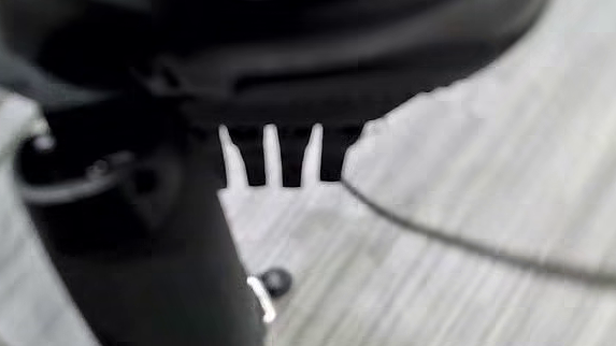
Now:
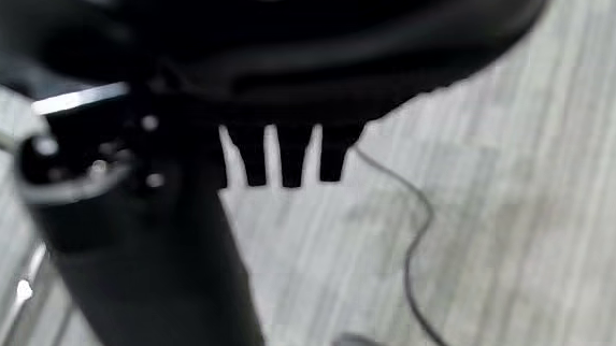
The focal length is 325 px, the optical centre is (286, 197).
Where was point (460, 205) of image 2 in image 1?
[432, 148]
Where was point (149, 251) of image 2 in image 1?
on the gripper
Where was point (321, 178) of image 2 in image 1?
on the gripper
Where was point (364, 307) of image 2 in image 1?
[320, 214]
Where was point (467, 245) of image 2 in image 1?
[426, 183]
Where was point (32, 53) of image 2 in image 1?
on the gripper
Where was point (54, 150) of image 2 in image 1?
on the gripper
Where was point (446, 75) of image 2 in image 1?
on the gripper
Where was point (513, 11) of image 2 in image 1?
on the gripper
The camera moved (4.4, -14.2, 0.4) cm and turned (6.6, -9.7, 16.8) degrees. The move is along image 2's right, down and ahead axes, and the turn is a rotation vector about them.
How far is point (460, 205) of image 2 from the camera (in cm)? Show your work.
Match in image 1: (432, 148)
Lens distortion: small
With the camera's turn undone = (432, 148) rotated by (-6.6, 9.7, -16.8) degrees = (483, 131)
Shift in y = 131 - 205 = -74 px
Pixels from centre = 131 - 197 = -66 px
Depth = (focal length × move down - pixels from centre × move ahead) / shift = (325 × (-14.2) - (-66) × 0.4) / (-74) = (-4615 - (-26.4)) / (-74) = -4588.6 / (-74) = 62.0 cm
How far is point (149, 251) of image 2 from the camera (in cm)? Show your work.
Match in image 1: it moves with the camera, so can't triangulate
Depth by eye ≈ 6.0 cm
